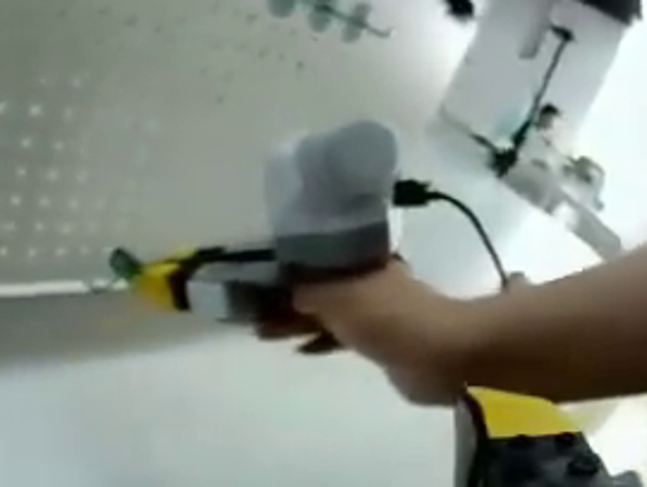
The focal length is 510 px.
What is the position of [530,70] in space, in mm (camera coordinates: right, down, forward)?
(2239, -1619, 4760)

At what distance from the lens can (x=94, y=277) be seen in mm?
442

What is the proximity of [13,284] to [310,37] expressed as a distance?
1.143ft

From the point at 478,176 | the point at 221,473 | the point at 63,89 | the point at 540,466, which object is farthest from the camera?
the point at 478,176

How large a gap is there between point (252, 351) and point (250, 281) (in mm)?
240

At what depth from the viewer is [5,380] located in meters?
0.32

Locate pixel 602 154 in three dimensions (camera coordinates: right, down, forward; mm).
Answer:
(2976, -750, 4688)

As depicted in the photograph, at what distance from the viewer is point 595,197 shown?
3.56 m

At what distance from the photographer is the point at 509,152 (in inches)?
99.57

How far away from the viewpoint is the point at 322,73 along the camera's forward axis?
1.571 ft

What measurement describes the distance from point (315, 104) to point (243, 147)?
0.09 metres

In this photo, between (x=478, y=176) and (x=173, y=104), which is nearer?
(x=173, y=104)

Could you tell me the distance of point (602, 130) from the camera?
4682mm

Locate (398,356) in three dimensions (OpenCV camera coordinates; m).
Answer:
(0.039, 0.055, 0.248)

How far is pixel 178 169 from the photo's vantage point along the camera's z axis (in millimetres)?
428

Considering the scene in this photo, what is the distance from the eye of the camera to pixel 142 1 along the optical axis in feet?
1.00

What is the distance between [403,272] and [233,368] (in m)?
0.25

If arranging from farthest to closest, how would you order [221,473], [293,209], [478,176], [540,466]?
[478,176], [221,473], [293,209], [540,466]

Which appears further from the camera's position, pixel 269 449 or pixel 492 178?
pixel 492 178

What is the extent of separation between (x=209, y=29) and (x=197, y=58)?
0.082ft

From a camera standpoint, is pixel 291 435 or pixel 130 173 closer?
pixel 130 173

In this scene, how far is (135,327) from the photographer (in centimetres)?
44.1

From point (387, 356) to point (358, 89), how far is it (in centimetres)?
35.6
